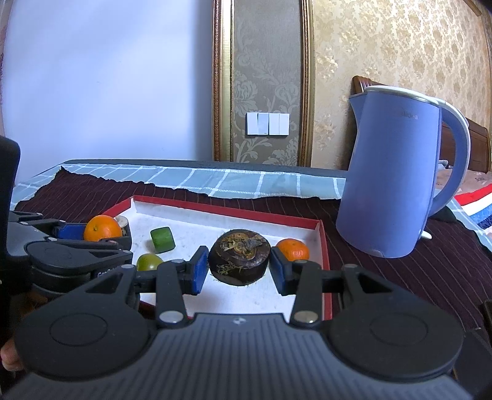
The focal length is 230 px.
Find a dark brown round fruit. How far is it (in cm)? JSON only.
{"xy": [239, 261], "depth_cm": 12.7}
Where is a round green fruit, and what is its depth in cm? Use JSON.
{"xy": [149, 262], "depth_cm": 23.0}
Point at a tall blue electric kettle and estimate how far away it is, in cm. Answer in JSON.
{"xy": [397, 178], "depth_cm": 24.5}
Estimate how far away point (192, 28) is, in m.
0.770
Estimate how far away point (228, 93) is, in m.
0.807
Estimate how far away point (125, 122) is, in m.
0.908
